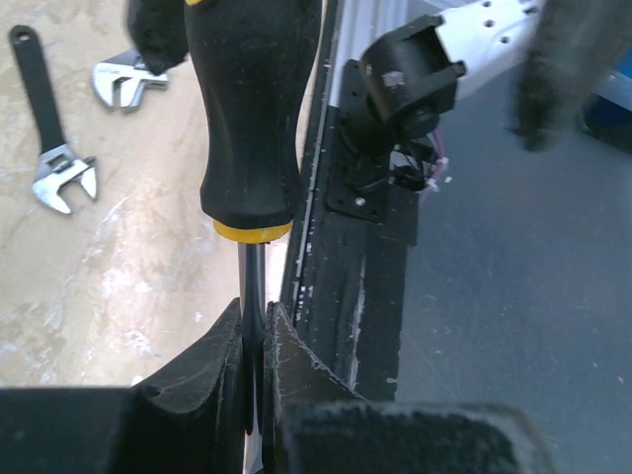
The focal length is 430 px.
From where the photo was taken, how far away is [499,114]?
0.603 m

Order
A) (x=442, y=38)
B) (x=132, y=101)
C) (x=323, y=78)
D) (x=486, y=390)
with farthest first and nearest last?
(x=323, y=78) → (x=486, y=390) → (x=132, y=101) → (x=442, y=38)

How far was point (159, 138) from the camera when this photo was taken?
39.8 cm

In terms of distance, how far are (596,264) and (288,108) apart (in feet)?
2.071

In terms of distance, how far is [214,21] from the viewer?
0.249 ft

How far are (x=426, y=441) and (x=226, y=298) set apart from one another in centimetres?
36.1

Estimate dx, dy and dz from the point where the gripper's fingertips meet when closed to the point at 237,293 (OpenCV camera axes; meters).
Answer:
(-0.053, 0.026, 0.238)

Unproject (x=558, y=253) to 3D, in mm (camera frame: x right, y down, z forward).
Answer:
(309, 21, 567)

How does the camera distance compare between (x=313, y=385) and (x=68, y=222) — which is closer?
(x=313, y=385)

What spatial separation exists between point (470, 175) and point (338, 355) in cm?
29.1

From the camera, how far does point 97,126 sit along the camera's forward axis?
0.377 meters

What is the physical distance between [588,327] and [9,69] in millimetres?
694

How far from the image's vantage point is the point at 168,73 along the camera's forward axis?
42.1 cm

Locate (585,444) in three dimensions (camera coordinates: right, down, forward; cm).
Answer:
(30.0, 23.3, 49.4)

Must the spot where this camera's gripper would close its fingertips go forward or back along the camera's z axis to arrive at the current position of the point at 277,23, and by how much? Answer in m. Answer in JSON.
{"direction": "back", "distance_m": 0.070}

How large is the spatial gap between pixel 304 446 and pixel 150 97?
436 millimetres

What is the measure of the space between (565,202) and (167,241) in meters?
0.527

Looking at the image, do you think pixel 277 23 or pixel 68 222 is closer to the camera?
pixel 277 23

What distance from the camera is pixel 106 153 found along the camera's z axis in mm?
373

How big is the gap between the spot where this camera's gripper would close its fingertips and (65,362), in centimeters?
25.3

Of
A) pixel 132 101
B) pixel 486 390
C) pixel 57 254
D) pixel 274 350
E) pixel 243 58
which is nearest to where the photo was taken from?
pixel 243 58

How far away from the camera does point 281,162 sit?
9.3cm

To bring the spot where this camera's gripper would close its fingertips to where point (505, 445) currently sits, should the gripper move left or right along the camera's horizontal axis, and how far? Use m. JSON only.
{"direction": "right", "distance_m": 0.034}

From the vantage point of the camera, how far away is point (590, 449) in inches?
19.49

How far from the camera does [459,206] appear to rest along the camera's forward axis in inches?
20.63

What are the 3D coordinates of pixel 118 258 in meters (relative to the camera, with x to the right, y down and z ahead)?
(-0.171, 0.018, 0.352)

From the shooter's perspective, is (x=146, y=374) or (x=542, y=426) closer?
(x=146, y=374)
